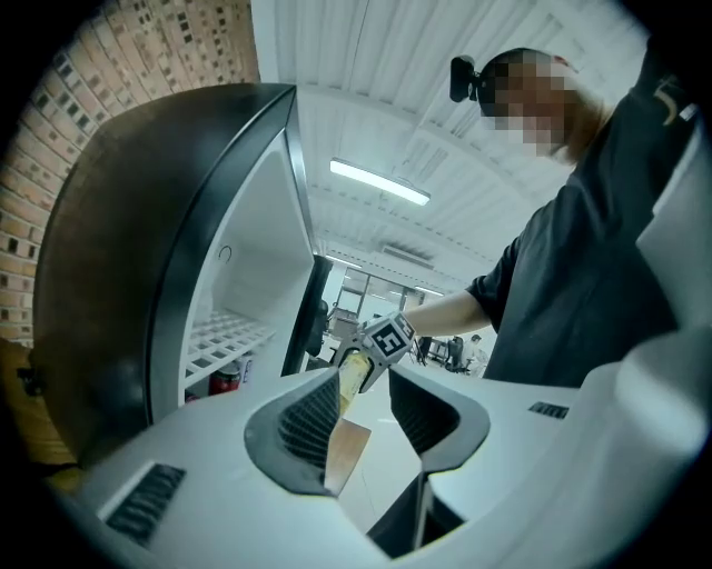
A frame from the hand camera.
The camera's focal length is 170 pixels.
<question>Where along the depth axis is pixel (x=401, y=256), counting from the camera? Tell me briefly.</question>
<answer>The depth is 4.24 metres.</answer>
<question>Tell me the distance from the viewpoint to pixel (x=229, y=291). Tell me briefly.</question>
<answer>It's 0.39 metres away.</answer>
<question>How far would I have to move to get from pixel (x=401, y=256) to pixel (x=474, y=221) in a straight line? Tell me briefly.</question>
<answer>Roughly 2.01 metres.</answer>
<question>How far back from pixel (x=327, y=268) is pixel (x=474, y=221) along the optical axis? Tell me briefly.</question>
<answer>Something like 1.98 metres.</answer>
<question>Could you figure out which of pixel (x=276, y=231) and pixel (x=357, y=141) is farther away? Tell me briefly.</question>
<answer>pixel (x=357, y=141)</answer>
